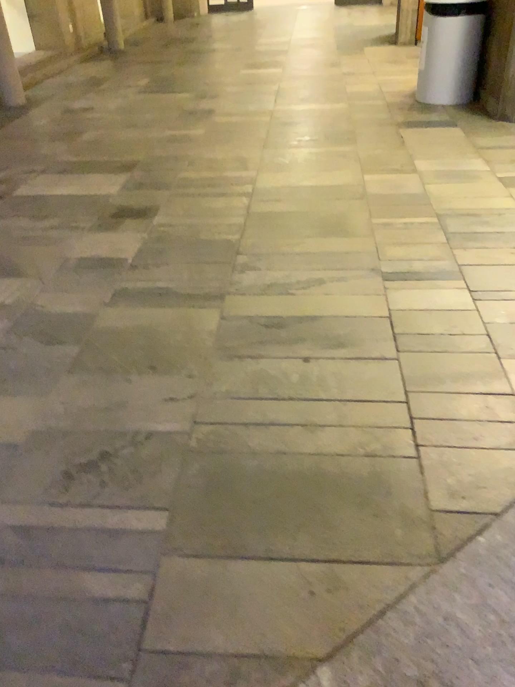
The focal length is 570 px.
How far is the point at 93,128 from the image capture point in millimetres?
4477

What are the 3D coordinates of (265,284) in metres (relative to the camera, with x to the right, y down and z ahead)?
(0.04, -0.20, 2.23)

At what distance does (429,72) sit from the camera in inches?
172

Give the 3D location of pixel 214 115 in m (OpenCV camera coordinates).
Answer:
(-0.34, -1.78, 4.63)

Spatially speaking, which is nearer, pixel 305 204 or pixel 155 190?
pixel 305 204

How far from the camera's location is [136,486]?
4.67ft

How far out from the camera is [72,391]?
1.74 m

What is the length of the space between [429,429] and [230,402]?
1.82ft

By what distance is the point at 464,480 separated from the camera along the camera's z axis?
4.54 feet

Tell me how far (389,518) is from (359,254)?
4.41 ft

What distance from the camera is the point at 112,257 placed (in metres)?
2.49

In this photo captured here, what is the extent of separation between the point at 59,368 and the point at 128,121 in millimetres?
3370

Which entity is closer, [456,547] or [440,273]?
[456,547]

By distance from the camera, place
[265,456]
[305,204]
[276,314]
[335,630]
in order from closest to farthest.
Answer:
[335,630]
[265,456]
[276,314]
[305,204]

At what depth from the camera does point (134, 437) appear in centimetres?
156

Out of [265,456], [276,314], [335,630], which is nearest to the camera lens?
[335,630]

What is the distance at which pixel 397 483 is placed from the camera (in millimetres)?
1389

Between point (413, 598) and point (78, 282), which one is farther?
point (78, 282)

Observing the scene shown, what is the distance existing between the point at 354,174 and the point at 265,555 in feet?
8.20

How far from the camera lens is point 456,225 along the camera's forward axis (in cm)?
262

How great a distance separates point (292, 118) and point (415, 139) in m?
1.07

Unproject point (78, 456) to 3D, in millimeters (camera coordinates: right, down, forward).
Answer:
(-471, 317, 1515)

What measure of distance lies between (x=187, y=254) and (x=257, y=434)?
3.80 ft
